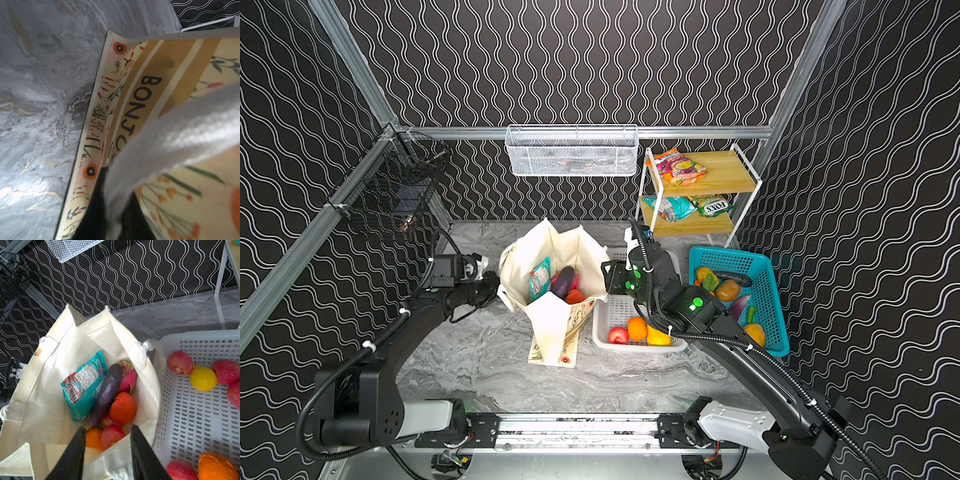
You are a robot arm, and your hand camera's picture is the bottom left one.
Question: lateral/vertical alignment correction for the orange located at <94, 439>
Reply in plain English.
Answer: The lateral and vertical move bringing the gripper in line with the orange located at <94, 439> is 3.3 cm left and 24.3 cm down.

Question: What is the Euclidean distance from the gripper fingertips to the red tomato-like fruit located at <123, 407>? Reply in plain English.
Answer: The distance separating the red tomato-like fruit located at <123, 407> from the fingertips is 24.4 cm.

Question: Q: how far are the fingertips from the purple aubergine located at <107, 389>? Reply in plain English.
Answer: The gap between the jaw tips and the purple aubergine located at <107, 389> is about 24.8 cm.

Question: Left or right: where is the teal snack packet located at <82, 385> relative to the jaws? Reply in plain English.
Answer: Horizontally, the teal snack packet located at <82, 385> is offset from the gripper to the left.

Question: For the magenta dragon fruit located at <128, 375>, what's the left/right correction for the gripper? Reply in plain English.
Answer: In the left-right direction, the magenta dragon fruit located at <128, 375> is displaced from the claw by 6.0 cm right.

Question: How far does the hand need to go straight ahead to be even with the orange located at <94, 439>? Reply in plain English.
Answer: The orange located at <94, 439> lies ahead of the gripper tips, along the gripper axis, by 15.5 cm.

